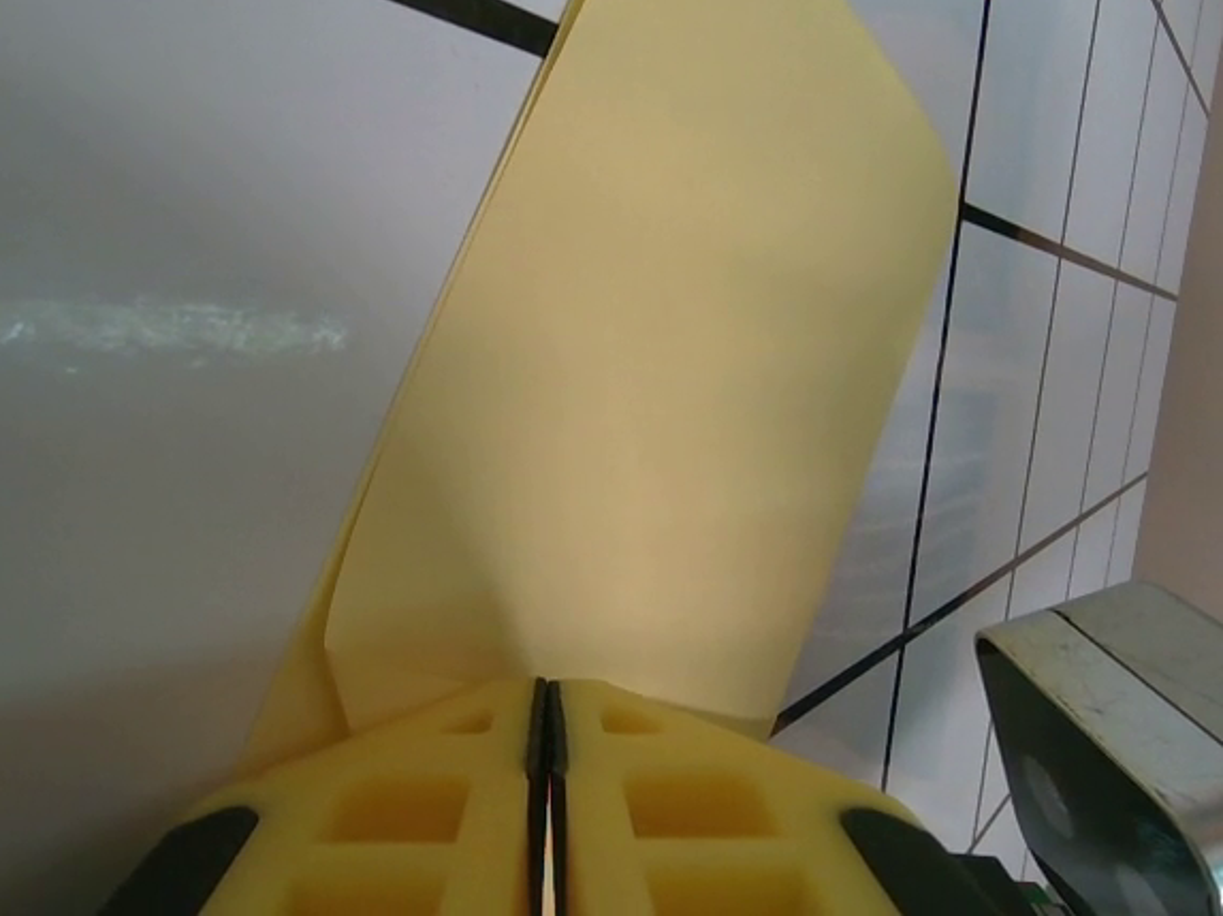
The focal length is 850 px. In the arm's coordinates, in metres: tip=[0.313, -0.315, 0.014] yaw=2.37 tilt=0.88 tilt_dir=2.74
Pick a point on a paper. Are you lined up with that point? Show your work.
Paper: at (613, 479)
Where the gripper would land if it went straight down: (509, 697)
Gap right in the image ≈ 0.017 m
Gap up in the image ≈ 0.022 m
Image right, in the arm's axes = (cos(yaw), sin(yaw)) = (cos(2.37), sin(2.37)) = (-0.717, 0.697)
Image up, in the arm's axes = (-sin(yaw), cos(yaw)) = (-0.697, -0.717)
Move = gap right × image right + gap up × image up = 0.017 × (-0.717, 0.697) + 0.022 × (-0.697, -0.717) = (-0.028, -0.004) m
New position = tip + move = (0.313, -0.315) + (-0.028, -0.004) = (0.285, -0.319) m
Distance to move = √((-0.028)² + (-0.004)²) = 0.028 m
Lined up (within 0.02 m)? 0.028 ≥ 0.02, so no
